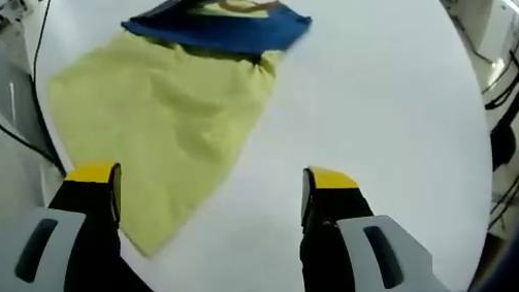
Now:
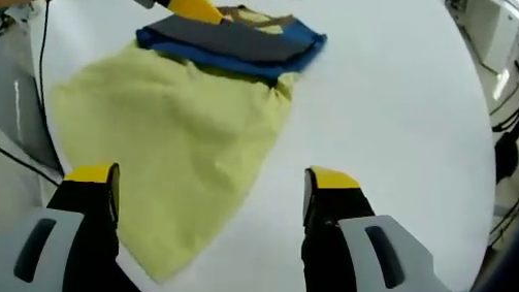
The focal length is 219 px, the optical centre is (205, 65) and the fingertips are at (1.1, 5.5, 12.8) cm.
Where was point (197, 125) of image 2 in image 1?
[185, 102]
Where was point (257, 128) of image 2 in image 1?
[242, 102]
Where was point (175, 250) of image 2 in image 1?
[162, 220]
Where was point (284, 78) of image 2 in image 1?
[267, 55]
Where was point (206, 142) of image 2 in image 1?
[194, 118]
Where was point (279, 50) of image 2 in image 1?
[264, 32]
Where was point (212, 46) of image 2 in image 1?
[199, 31]
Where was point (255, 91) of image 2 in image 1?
[240, 68]
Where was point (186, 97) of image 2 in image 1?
[174, 78]
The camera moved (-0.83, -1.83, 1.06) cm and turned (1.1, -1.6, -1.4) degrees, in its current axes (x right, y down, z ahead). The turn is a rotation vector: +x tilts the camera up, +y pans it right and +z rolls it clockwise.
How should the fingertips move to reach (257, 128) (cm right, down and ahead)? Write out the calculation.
Match in image 1: (242, 102)
Lens distortion: too large to triangulate
Estimated depth ~ 19.6 cm
Right of the camera ~ 4.9 cm
Down from the camera ~ 5.9 cm
Offset = (right, down, depth) - fingertips = (4.9, 5.9, 19.6) - (1.1, 5.5, 12.8) = (3.8, 0.4, 6.8) cm
Between the fingers? no
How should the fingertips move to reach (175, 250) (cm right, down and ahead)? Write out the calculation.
Match in image 1: (162, 220)
Lens distortion: too large to triangulate
Estimated depth ~ 12.2 cm
Right of the camera ~ -2.3 cm
Down from the camera ~ 14.1 cm
Offset = (right, down, depth) - fingertips = (-2.3, 14.1, 12.2) - (1.1, 5.5, 12.8) = (-3.4, 8.6, -0.6) cm
Between the fingers? no
